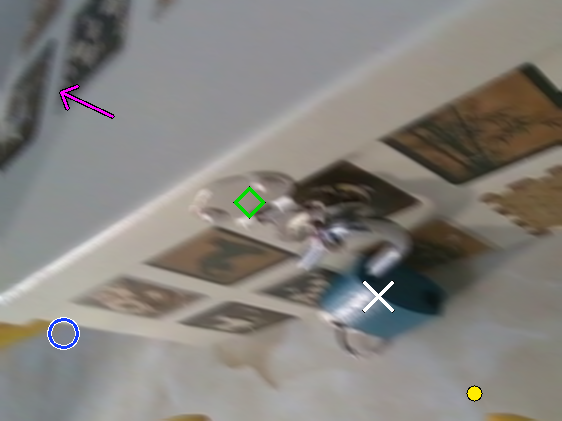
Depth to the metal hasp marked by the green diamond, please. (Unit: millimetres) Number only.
112
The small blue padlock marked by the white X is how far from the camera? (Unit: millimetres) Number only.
135
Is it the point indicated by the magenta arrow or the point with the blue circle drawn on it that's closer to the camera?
point indicated by the magenta arrow
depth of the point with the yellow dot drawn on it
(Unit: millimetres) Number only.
138
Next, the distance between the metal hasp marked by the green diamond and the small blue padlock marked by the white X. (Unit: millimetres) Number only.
43
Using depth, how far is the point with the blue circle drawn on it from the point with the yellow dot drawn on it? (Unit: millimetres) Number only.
259
